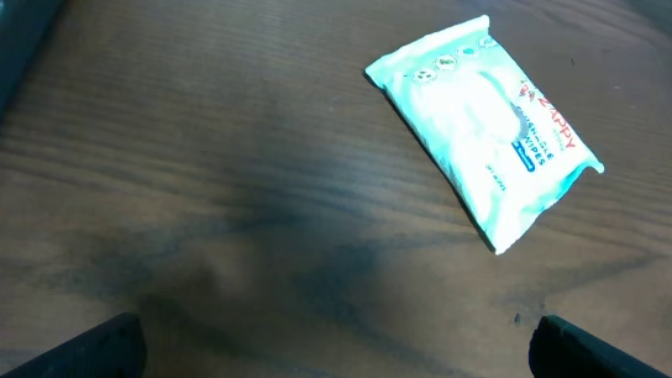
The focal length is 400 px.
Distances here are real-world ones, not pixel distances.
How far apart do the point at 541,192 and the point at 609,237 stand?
72 millimetres

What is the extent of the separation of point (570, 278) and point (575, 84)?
0.147 m

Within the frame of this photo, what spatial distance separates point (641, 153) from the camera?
275mm

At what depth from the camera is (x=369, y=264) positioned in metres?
0.198

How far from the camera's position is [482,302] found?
204 mm

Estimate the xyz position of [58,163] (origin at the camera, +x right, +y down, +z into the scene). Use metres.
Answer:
(-0.128, -0.012, 0.183)

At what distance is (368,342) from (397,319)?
0.018m

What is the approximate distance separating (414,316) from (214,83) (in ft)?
0.527

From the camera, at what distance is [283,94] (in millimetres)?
226

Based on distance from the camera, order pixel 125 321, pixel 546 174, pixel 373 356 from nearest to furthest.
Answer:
pixel 125 321
pixel 373 356
pixel 546 174

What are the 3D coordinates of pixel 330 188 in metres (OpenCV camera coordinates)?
(-0.003, 0.000, 0.210)

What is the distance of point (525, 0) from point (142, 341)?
13.58 inches

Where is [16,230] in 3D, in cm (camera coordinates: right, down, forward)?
(-13.6, 1.8, 16.8)

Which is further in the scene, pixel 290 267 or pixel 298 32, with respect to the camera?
pixel 298 32

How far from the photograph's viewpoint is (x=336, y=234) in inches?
7.90

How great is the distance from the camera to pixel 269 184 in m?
0.203

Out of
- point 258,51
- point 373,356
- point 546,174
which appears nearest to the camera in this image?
point 373,356

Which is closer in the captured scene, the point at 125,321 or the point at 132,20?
the point at 125,321

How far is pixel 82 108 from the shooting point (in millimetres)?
196

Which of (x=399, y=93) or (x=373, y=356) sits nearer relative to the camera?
(x=373, y=356)

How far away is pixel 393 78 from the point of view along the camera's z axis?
0.227 m

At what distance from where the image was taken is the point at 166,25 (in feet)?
0.745
